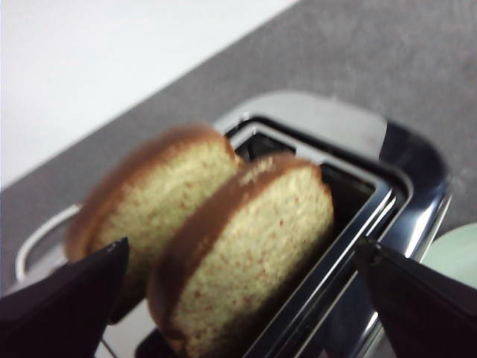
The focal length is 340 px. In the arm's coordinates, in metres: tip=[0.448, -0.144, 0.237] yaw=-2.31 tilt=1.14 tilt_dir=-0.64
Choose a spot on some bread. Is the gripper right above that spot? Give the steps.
Bread: pixel (237, 253)
Spot straight below the gripper: (258, 285)
Offset right in the image ≈ -0.005 m
Offset up in the image ≈ 0.006 m
Image right, in the arm's axes = (cos(yaw), sin(yaw)) = (cos(-2.31), sin(-2.31)) = (-0.674, -0.739)
Image up, in the arm's axes = (-sin(yaw), cos(yaw)) = (0.739, -0.674)
Move = offset right * image right + offset up * image up = -0.005 * (-0.674, -0.739) + 0.006 * (0.739, -0.674) = (0.008, 0.000) m
New position = tip + move = (0.448, -0.144) + (0.008, 0.000) = (0.456, -0.144) m
Distance to move = sqrt(0.008^2 + 0.000^2) = 0.008 m
Lined up (within 0.02 m)? 0.008 < 0.02, so yes
